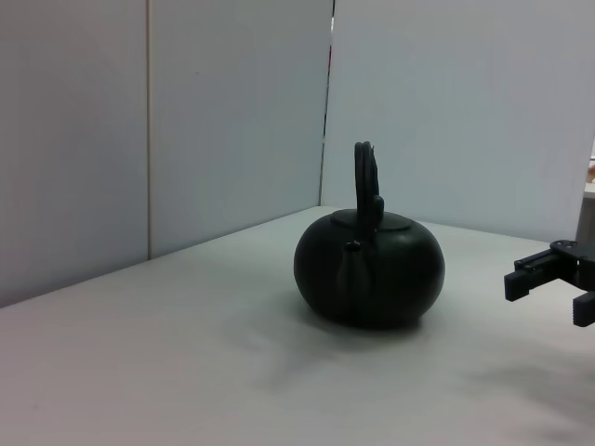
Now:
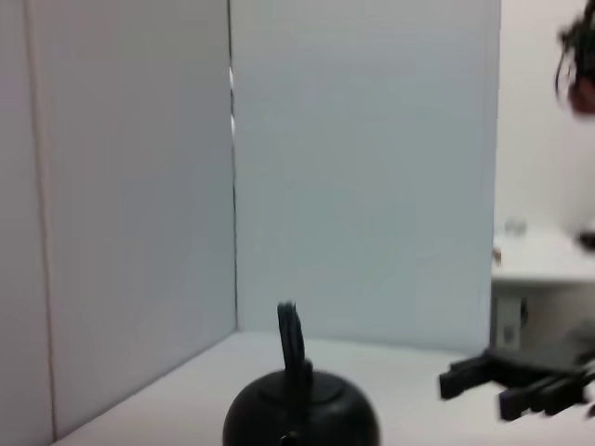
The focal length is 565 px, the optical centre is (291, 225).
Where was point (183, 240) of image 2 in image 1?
[274, 103]
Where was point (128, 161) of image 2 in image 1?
[227, 12]
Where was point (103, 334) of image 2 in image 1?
[196, 175]
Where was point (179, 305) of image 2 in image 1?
[266, 166]
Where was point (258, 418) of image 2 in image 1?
[328, 239]
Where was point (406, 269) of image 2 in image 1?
[497, 153]
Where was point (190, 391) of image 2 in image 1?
[270, 241]
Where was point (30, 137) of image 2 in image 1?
out of view
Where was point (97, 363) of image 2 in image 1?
[189, 201]
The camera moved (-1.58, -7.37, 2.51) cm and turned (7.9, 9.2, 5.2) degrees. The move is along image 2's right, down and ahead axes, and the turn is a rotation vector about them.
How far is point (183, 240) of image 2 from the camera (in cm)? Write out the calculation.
Same point in image 1: (274, 103)
Lens distortion: small
Corrected for the turn = (274, 103) rotated by (-7.9, -9.2, -5.2) degrees = (176, 187)
Disparity in y = 187 - 240 = -53 px
Pixels from centre = 187 - 225 = -38 px
Depth = (focal length * move down - pixels from centre * move ahead) / disparity = (565 * (-7.37) - (-38) * 2.51) / (-53) = (-4164.05 - (-95.38)) / (-53) = -4068.67 / (-53) = 76.8 cm
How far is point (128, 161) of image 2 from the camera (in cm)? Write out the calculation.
Same point in image 1: (227, 12)
Lens distortion: small
Corrected for the turn = (227, 12) rotated by (-7.9, -9.2, -5.2) degrees = (121, 102)
Disparity in y = 102 - 161 = -59 px
Pixels from centre = 102 - 225 = -123 px
Depth = (focal length * move down - pixels from centre * move ahead) / disparity = (565 * (-7.37) - (-123) * 2.51) / (-59) = (-4164.05 - (-308.73)) / (-59) = -3855.32 / (-59) = 65.3 cm
